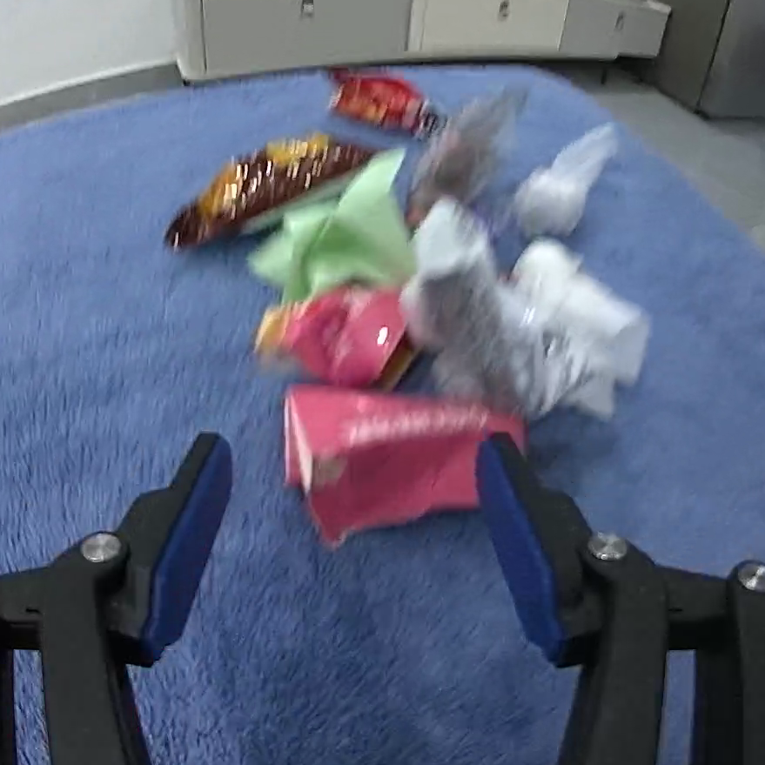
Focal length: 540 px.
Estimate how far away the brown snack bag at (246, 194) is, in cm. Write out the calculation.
Real size ≈ 9.6 cm
Opposite edges: (166, 243), (339, 139)
Apparent size = sqrt((339 - 166)^2 + (243 - 139)^2) = 202 px
Depth = focal length * real size / apparent size = 540 * 9.6 / 202 = 25.7 cm
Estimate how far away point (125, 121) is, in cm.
34.7
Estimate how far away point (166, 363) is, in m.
0.20
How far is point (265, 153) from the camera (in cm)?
24.3
